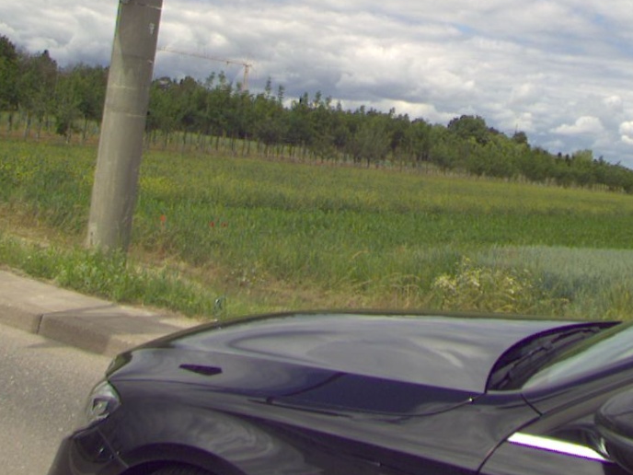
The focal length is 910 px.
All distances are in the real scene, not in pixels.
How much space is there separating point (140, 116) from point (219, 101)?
60.4 m

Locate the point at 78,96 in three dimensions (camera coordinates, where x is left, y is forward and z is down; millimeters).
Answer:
(14626, 55163, -8349)

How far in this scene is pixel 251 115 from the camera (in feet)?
230

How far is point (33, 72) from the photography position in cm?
5949

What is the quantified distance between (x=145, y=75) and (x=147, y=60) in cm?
12

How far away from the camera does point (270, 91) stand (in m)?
75.0

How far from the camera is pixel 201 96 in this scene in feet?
225

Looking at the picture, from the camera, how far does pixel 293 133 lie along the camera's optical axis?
7348cm

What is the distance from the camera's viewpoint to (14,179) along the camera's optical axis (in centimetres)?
2073

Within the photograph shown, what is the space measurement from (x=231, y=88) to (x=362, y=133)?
15.4 m

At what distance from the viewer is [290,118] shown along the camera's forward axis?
237 feet

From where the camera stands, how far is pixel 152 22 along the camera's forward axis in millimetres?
7370

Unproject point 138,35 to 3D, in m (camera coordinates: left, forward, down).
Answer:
(1.46, 7.32, -1.60)

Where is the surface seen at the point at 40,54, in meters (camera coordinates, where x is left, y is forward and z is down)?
(18.22, 59.16, -11.63)

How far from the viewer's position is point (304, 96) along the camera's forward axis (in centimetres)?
7890

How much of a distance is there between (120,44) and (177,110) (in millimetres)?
55346
